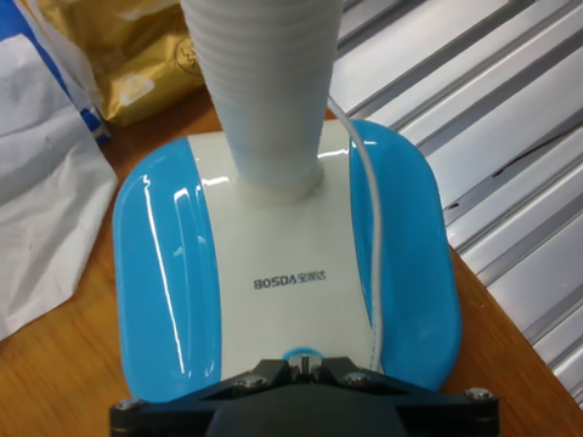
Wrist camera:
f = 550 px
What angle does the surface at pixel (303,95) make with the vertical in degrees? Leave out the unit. 3
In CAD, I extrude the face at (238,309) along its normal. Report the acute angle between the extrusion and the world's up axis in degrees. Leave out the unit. 5
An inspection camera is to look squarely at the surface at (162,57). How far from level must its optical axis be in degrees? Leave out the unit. 84
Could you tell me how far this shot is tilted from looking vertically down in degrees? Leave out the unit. 10
